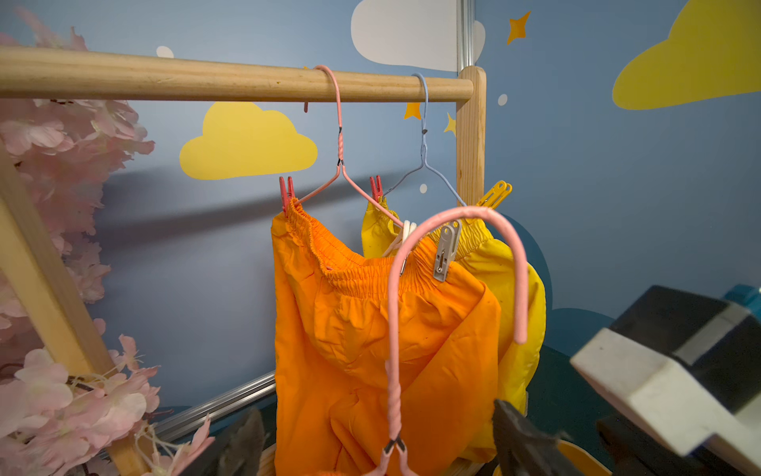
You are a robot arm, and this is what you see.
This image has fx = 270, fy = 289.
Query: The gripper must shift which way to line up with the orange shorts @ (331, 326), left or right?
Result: For the orange shorts @ (331, 326), it's left.
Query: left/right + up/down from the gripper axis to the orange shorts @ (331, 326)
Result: Go 2 inches to the left and 6 inches down.
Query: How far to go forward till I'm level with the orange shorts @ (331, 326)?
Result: About 9 inches, forward only.
